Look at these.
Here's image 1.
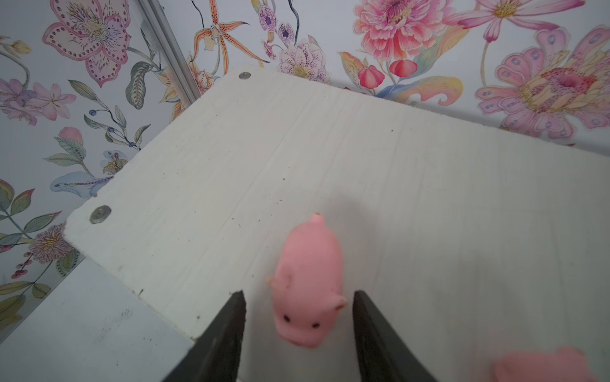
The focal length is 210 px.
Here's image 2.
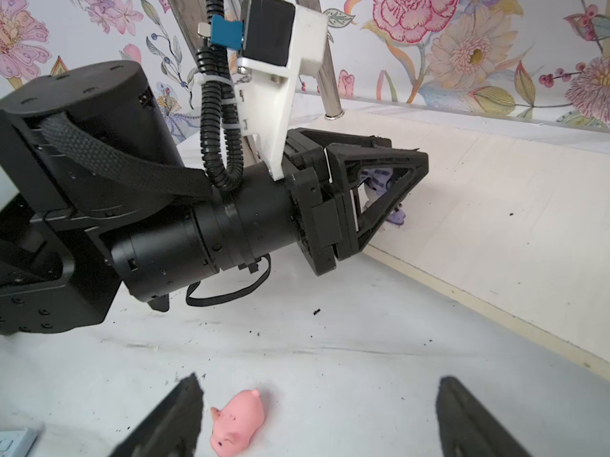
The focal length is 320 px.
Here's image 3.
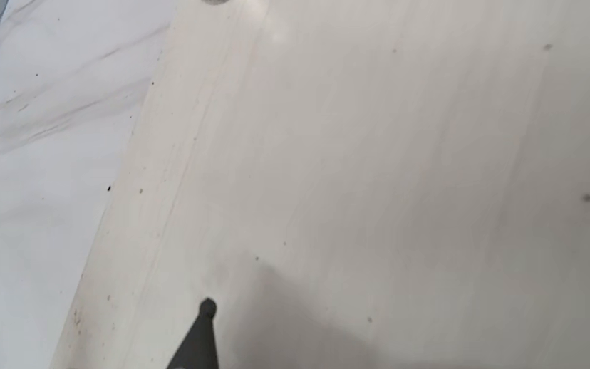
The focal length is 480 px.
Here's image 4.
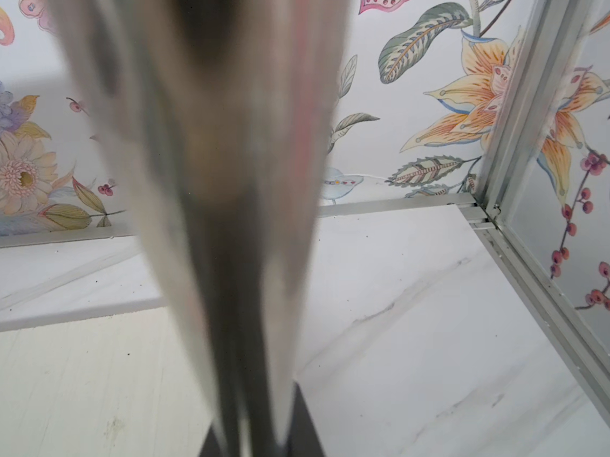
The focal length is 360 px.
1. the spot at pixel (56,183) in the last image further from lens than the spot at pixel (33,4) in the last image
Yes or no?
Yes
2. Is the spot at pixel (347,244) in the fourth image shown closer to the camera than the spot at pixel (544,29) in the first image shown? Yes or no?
No
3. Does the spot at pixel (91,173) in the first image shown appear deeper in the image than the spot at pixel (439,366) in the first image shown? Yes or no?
Yes
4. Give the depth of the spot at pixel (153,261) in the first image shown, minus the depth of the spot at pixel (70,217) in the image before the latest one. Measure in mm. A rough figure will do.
-170
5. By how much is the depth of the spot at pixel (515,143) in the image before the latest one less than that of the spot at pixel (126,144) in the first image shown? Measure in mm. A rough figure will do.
435
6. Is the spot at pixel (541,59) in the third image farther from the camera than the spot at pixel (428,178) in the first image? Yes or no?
No
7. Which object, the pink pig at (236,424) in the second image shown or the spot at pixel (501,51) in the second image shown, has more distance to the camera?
spot at pixel (501,51) in the second image shown
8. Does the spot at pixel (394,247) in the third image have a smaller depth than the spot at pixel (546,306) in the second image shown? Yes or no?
Yes
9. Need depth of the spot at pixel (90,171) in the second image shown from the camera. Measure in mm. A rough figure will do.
135
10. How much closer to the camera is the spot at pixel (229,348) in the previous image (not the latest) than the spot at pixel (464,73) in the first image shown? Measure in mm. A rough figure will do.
176
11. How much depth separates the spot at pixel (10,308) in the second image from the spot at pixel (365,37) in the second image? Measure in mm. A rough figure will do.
426
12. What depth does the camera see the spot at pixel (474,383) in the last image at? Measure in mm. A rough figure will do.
346
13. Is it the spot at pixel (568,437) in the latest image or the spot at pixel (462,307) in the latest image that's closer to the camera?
spot at pixel (568,437) in the latest image
